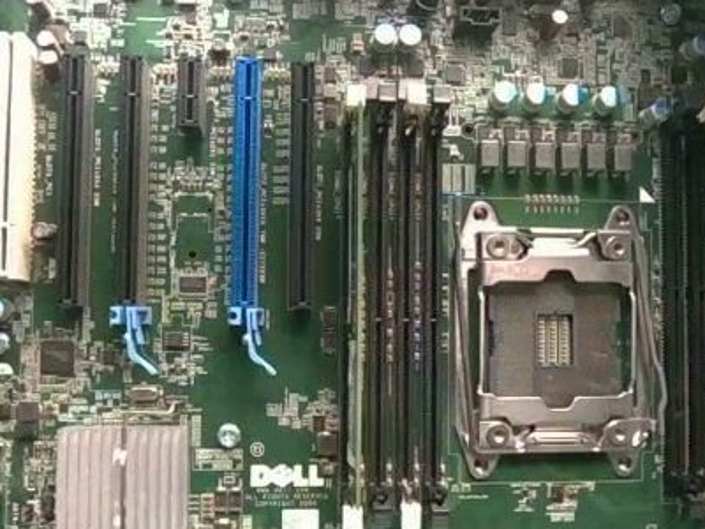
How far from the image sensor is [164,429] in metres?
0.249

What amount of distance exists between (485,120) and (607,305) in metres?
0.086

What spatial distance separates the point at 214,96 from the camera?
266 mm

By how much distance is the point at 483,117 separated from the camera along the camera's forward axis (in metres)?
0.275

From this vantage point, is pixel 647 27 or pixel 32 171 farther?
pixel 647 27

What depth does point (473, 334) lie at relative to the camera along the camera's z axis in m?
0.264

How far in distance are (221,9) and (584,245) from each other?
0.166 meters

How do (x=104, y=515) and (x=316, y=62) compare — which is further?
(x=316, y=62)

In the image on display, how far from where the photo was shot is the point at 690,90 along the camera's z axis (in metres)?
0.266

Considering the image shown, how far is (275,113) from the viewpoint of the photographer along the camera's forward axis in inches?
10.52

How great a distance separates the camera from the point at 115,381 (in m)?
0.252

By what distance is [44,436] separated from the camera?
24.8 cm

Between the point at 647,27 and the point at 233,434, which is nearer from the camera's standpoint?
the point at 233,434

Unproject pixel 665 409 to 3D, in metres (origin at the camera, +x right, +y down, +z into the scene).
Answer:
(0.122, 0.057, 0.267)

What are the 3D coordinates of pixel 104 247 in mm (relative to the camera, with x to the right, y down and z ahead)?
(-92, -6, 257)

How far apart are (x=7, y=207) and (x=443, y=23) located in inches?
6.94

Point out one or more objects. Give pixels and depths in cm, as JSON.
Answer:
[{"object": "socket", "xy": [554, 332], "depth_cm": 26.6}, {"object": "motherboard", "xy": [226, 454], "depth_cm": 25.3}, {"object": "ram", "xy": [355, 309], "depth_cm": 24.3}]

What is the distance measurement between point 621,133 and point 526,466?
0.448 feet
